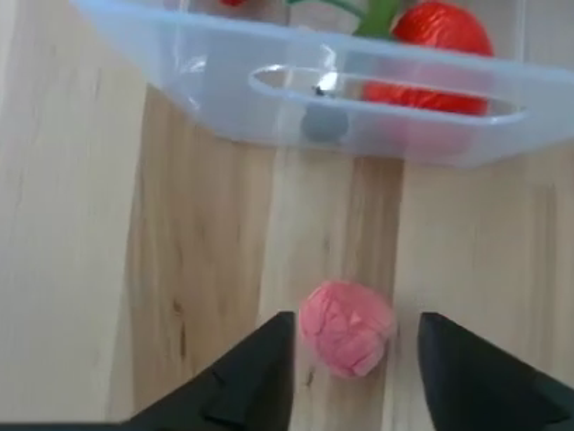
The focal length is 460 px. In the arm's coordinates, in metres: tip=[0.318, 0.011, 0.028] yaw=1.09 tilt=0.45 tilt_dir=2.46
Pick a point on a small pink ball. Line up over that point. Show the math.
Small pink ball: pixel (347, 326)
Going straight down, the gripper lands at: (354, 331)
Offset right in the image: about -0.002 m
Offset up in the image: about 0.001 m
Image right, in the arm's axes = (cos(yaw), sin(yaw)) = (cos(1.09), sin(1.09)) = (0.462, 0.887)
Image up, in the arm's axes = (-sin(yaw), cos(yaw)) = (-0.887, 0.462)
Move = offset right * image right + offset up * image up = -0.002 * (0.462, 0.887) + 0.001 * (-0.887, 0.462) = (-0.002, -0.001) m
Target = tip + move = (0.318, 0.011) + (-0.002, -0.001) = (0.316, 0.010) m
Distance to move = sqrt((-0.002)^2 + (-0.001)^2) = 0.002 m
Lined up to begin with (within 0.02 m)? 0.002 < 0.02, so yes
